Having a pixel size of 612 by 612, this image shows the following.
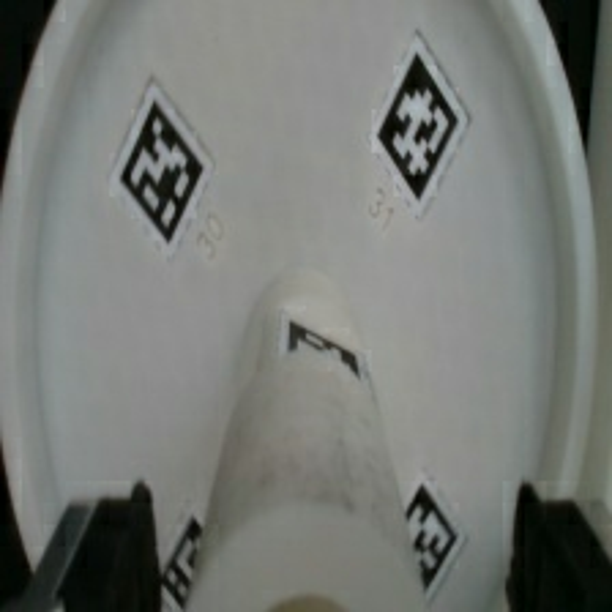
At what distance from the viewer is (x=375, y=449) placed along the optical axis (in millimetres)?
84

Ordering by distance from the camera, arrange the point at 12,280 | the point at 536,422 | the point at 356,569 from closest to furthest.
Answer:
the point at 356,569 < the point at 12,280 < the point at 536,422

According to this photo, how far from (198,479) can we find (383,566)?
0.114 meters

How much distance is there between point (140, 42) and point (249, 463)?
10.7cm

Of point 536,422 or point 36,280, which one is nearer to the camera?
point 36,280

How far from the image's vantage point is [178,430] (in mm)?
163

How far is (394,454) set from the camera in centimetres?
16.9

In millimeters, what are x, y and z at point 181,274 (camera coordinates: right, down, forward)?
(-46, -5, 156)

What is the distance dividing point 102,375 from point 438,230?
127 millimetres

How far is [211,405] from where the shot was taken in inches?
6.40

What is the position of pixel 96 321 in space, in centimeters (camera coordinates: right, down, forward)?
(-7.7, 0.4, 15.6)

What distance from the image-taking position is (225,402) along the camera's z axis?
0.163m

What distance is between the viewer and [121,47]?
0.474ft

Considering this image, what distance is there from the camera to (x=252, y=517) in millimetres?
66

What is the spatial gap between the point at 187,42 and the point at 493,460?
0.144 m

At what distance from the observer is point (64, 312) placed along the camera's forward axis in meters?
0.154

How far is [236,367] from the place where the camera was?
0.161 metres

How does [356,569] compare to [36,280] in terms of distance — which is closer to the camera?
[356,569]

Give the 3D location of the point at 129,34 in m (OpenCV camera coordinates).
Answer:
(-0.060, -0.050, 0.144)

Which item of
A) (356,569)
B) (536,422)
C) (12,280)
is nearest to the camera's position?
(356,569)

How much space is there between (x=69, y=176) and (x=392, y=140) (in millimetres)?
112

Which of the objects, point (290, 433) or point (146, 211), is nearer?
point (290, 433)

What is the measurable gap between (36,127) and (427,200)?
13.2 centimetres
